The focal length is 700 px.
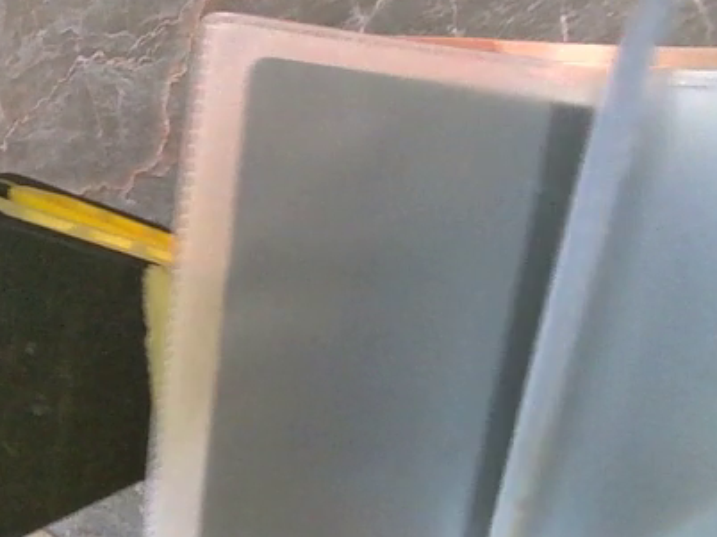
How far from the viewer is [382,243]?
10.1 cm

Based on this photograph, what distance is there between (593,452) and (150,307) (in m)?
0.077

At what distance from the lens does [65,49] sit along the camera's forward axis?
20.1 cm

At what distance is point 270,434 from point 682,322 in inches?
2.58

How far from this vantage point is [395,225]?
10.1cm

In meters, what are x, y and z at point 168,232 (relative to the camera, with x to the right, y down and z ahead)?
(-0.040, -0.007, 0.146)

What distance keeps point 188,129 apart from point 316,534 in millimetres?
105

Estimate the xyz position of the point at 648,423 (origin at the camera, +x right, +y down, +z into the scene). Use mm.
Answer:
(46, 25, 113)

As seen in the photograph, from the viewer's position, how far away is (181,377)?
106 mm

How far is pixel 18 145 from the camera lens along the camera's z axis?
21.8 cm

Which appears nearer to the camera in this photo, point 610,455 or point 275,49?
point 275,49

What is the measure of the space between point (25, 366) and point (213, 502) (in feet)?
0.120

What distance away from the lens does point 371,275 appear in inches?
4.01

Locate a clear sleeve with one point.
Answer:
(354,323)

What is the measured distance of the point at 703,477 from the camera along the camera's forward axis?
0.108 meters

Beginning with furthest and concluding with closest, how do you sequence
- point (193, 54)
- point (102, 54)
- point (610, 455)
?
1. point (102, 54)
2. point (193, 54)
3. point (610, 455)

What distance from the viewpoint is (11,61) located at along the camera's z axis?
0.717 feet

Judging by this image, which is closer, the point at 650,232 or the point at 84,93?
the point at 650,232
